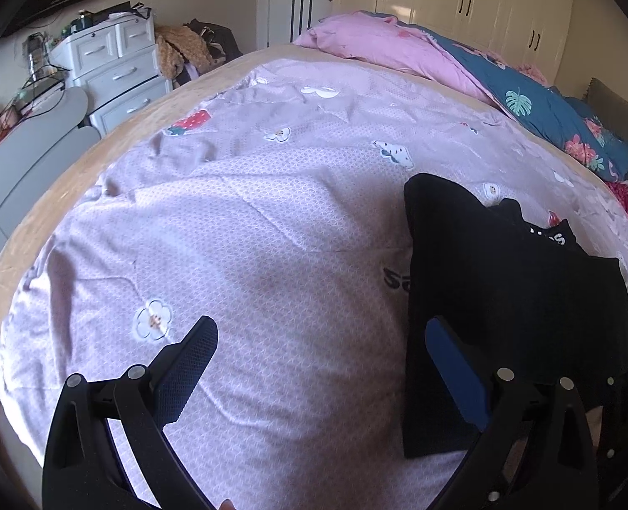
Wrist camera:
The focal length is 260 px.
Operator: How far into the scene is the spot at column 335, row 157, counting from the camera? Answer in centimeters.
Robot: 25.9cm
Operator: Tell me the distance from the camera to the spot at column 320, row 360. Answer in centimeters.
Robot: 14.9cm
Operator: What's the camera depth reading for the spot at column 404, row 444? Answer in centimeters.
Robot: 11.2cm
Operator: So how far is the spot at column 404, row 444 from the spot at column 413, row 434? Answer in centimeters.
Robot: 0.8cm
Operator: whats closer to the camera the spot at column 450, row 178 or the spot at column 413, row 434
Robot: the spot at column 413, row 434
Operator: How far apart, point to point, are the spot at column 335, row 157 and the spot at column 320, row 360? Answer in centimeters.
Robot: 20.3cm
Operator: The spot at column 230, row 338 or the spot at column 376, row 435, farther from camera?
Robot: the spot at column 230, row 338
